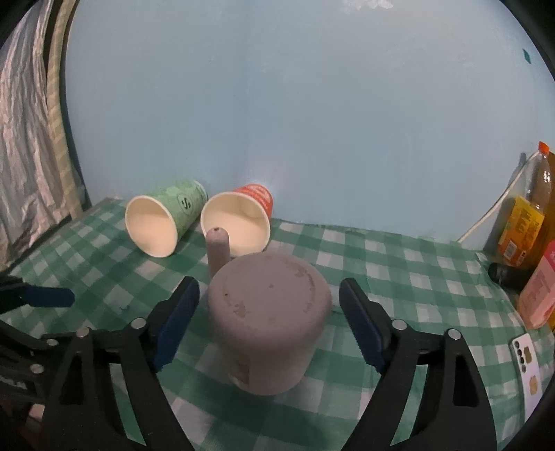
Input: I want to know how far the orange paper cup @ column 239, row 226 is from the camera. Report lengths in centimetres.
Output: approximately 31.7 cm
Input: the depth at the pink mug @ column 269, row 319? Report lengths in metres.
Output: approximately 0.091 m
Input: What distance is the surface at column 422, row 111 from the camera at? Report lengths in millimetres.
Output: approximately 216 mm
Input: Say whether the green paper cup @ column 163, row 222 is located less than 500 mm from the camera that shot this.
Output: yes
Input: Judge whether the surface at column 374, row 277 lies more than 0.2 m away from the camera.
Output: yes
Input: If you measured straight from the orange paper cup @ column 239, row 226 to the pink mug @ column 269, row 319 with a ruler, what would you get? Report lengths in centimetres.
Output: approximately 23.4 cm
